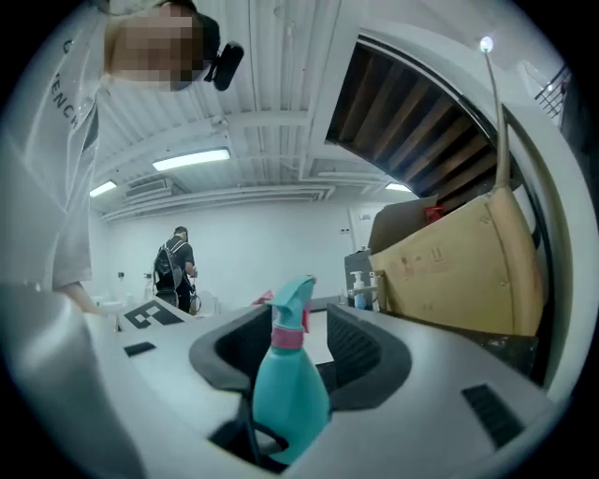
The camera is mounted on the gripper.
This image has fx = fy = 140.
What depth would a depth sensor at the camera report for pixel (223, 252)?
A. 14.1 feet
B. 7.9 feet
B.
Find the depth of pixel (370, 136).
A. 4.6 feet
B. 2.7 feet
A.
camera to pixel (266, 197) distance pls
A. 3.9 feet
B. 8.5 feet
B.
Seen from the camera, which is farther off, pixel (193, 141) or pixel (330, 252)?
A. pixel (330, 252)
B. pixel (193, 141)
A.
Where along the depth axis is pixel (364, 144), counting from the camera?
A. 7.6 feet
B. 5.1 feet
B.
